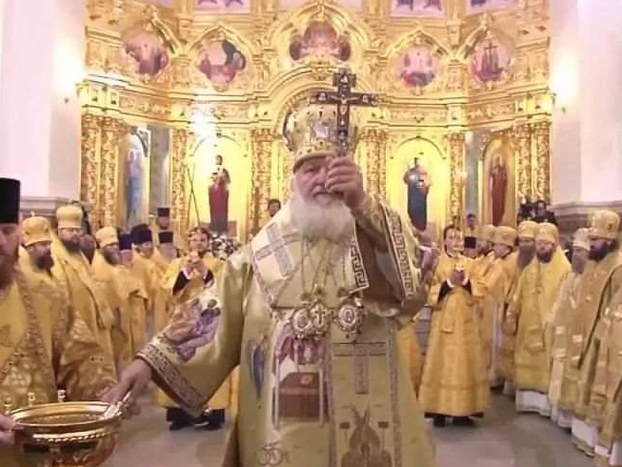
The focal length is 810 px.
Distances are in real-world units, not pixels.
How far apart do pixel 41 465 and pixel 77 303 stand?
5189 millimetres

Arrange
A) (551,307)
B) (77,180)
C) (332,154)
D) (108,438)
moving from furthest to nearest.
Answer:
(77,180)
(551,307)
(332,154)
(108,438)

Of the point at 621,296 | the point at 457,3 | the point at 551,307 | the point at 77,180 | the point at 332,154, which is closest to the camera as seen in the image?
the point at 332,154

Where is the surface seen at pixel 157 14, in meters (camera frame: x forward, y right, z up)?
(15.87, -2.97, 4.25)

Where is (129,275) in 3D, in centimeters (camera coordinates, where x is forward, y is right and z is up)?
(965, -213, -50)

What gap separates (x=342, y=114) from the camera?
9.48ft

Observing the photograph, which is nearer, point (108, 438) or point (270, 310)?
point (108, 438)

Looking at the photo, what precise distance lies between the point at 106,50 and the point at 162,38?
187cm

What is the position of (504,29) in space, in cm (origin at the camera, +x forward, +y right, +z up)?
(1560, 378, 400)

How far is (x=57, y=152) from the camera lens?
475 inches

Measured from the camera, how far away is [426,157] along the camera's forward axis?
53.8 ft

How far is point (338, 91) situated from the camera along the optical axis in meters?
2.93

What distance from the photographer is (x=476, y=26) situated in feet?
53.1

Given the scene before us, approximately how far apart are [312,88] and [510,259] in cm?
709

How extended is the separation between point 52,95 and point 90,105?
185cm

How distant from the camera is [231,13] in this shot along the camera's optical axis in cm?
1668

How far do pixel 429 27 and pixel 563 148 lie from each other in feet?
16.9

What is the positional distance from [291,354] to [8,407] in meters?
0.98

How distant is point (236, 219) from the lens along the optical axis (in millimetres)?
16292

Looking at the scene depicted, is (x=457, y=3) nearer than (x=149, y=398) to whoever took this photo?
No

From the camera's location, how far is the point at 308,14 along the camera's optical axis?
16.4 meters

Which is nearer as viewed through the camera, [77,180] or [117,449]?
[117,449]

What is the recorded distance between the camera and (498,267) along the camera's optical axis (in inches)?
409
